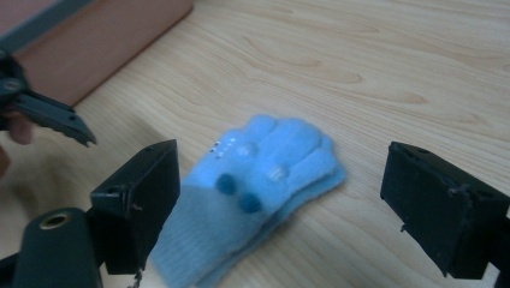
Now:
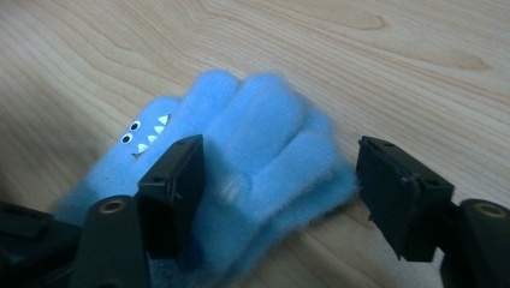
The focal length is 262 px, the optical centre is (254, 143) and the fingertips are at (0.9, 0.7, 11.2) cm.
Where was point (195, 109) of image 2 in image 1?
[249, 136]
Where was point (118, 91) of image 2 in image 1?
[195, 130]
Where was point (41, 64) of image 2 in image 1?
[145, 116]
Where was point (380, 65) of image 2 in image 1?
[359, 104]
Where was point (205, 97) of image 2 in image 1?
[254, 130]
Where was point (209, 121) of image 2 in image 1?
[257, 142]
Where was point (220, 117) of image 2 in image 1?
[264, 140]
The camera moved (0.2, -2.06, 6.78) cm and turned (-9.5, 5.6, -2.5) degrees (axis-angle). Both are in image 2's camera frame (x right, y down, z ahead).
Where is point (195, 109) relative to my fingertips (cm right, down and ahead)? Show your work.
Match in image 1: (249, 136)
Lens distortion: small
Without the rotation = (249, 136) rotated by (9.5, -5.6, 2.5) degrees = (224, 91)
Shift in x = 224 - 195 = 29 px
Pixels from centre = 224 - 254 = -30 px
Depth = (focal length * move right - pixels from centre * move ahead) / shift = (262 * 0.2 - (-30) * 6.78) / 29 = (52.4 - (-203.4)) / 29 = 255.8 / 29 = 8.8 cm
Right of the camera = (x - centre x) * depth / focal length = (195 - 254) * 8.8 / 262 = -2.0 cm
Down from the camera = (y - centre y) * depth / focal length = (109 - 143) * 8.8 / 262 = -1.1 cm
From the fingertips = (right, down, depth) - fingertips = (-2.0, -1.1, 8.8) - (0.9, 0.7, 11.2) = (-2.9, -1.8, -2.4) cm
Would closing now pinch that exact spot? no
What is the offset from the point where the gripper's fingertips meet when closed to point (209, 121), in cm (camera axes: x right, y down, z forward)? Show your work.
Match in image 1: (257, 142)
Lens distortion: small, but the shift is too small to rely on once the turn is undone
Depth by eye ~ 9.4 cm
Right of the camera = (x - centre x) * depth / focal length = (209 - 254) * 9.4 / 262 = -1.6 cm
Down from the camera = (y - centre y) * depth / focal length = (121 - 143) * 9.4 / 262 = -0.8 cm
From the fingertips = (right, down, depth) - fingertips = (-1.6, -0.8, 9.4) - (0.9, 0.7, 11.2) = (-2.5, -1.5, -1.8) cm
Would closing now pinch that exact spot? no
